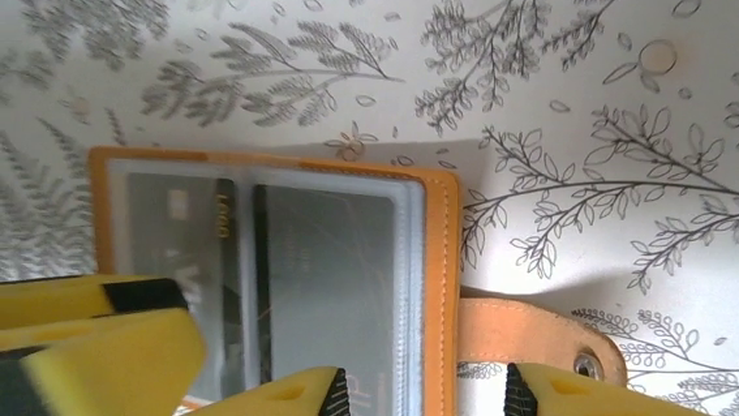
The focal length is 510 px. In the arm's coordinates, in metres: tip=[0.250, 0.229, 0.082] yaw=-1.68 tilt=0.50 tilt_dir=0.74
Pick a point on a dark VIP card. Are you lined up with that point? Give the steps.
Dark VIP card: pixel (322, 243)
Going straight down, the gripper lands at: (510, 284)
Gap right in the image ≈ -0.058 m
Gap up in the image ≈ 0.012 m
Image right, in the arm's axes = (cos(yaw), sin(yaw)) = (cos(-1.68), sin(-1.68)) = (-0.109, -0.994)
Image up, in the arm's axes = (-sin(yaw), cos(yaw)) = (0.994, -0.109)
Move = gap right × image right + gap up × image up = -0.058 × (-0.109, -0.994) + 0.012 × (0.994, -0.109) = (0.018, 0.056) m
Goal = tip + move = (0.250, 0.229) + (0.018, 0.056) = (0.268, 0.285) m
Distance to move = √(0.018² + 0.056²) = 0.059 m
Lined up (within 0.02 m)? 0.059 ≥ 0.02, so no
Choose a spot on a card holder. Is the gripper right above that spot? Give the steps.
Card holder: pixel (222, 191)
Going straight down, the gripper lands at: (510, 284)
Gap right in the image ≈ -0.098 m
Gap up in the image ≈ 0.028 m
Image right, in the arm's axes = (cos(yaw), sin(yaw)) = (cos(-1.68), sin(-1.68)) = (-0.109, -0.994)
Image up, in the arm's axes = (-sin(yaw), cos(yaw)) = (0.994, -0.109)
Move = gap right × image right + gap up × image up = -0.098 × (-0.109, -0.994) + 0.028 × (0.994, -0.109) = (0.039, 0.094) m
Goal = tip + move = (0.250, 0.229) + (0.039, 0.094) = (0.289, 0.323) m
Distance to move = √(0.039² + 0.094²) = 0.102 m
Lined up (within 0.02 m)? 0.102 ≥ 0.02, so no
